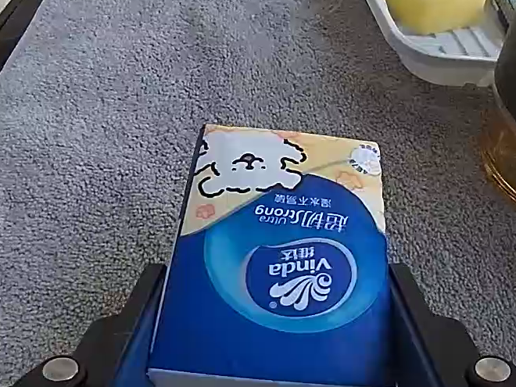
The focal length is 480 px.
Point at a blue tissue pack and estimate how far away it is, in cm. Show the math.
Pixel: (275, 304)
Edge pixels: (171, 260), (387, 279)
Size in the image = √((387 - 171)² + (279 - 260)²) = 217 px
Physical size ≈ 4.9 cm
Depth = focal length · physical size / size in the image = 480 · 4.9 / 217 = 10.8 cm
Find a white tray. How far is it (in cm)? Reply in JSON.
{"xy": [449, 57], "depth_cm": 21.5}
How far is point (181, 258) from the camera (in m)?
0.105
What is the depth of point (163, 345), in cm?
9.2
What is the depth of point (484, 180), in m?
0.208
